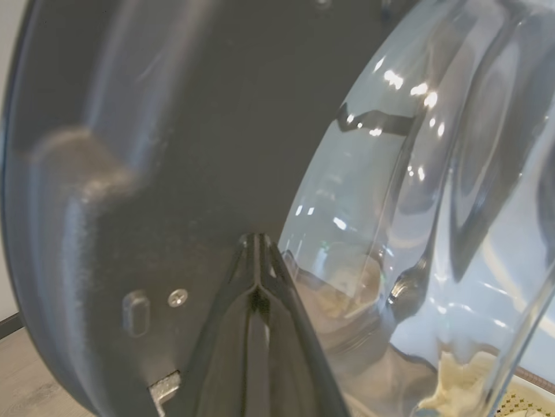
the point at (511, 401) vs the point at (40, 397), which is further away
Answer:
The point at (40, 397)
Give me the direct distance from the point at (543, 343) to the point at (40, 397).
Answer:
88.5 cm
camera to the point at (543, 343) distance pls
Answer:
40.6 cm
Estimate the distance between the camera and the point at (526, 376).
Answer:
42.6 cm
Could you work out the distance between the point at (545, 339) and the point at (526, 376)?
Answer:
7.1 cm
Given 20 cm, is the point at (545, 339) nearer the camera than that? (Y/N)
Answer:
N
